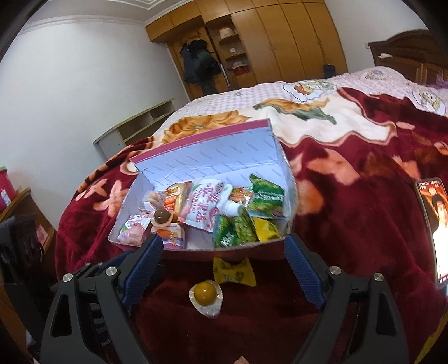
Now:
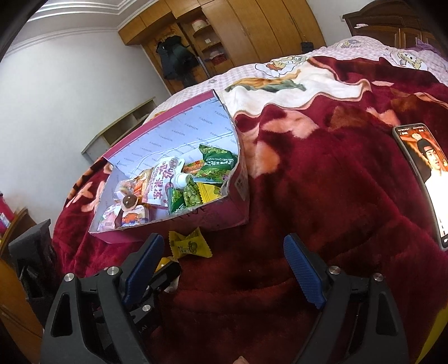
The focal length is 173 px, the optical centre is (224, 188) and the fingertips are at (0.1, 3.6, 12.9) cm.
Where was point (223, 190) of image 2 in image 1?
[284, 231]
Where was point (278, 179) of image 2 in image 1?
[321, 220]
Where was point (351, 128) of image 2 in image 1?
[382, 178]
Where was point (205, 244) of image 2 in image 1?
[252, 274]
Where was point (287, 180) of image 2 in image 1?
[329, 222]
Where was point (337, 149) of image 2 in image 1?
[374, 201]
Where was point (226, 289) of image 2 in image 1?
[268, 317]
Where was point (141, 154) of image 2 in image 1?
[174, 166]
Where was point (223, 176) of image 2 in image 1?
[274, 212]
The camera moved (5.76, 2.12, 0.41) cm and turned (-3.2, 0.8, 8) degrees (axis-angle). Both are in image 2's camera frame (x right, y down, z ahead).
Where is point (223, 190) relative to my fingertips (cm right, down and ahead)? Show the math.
Match in image 1: (284, 231)
Lens distortion: too large to triangulate
Depth by eye ≈ 14.4 cm
Right of the camera = (x - centre x) * depth / focal length = (223 - 224) * 14.4 / 173 = -0.1 cm
Down from the camera = (y - centre y) * depth / focal length = (190 - 188) * 14.4 / 173 = 0.2 cm
From the fingertips = (right, down, depth) - fingertips = (-0.1, 0.2, 14.4) - (0.1, 3.6, 12.9) = (-0.2, -3.4, 1.5) cm
Between the fingers? no
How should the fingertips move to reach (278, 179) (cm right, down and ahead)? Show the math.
Match in image 1: (321, 220)
Lens distortion: too large to triangulate
Depth by eye ≈ 17.1 cm
Right of the camera ≈ 5.5 cm
Down from the camera ≈ -0.9 cm
From the fingertips = (right, down, depth) - fingertips = (5.5, -0.9, 17.1) - (0.1, 3.6, 12.9) = (5.4, -4.5, 4.2) cm
Between the fingers? no
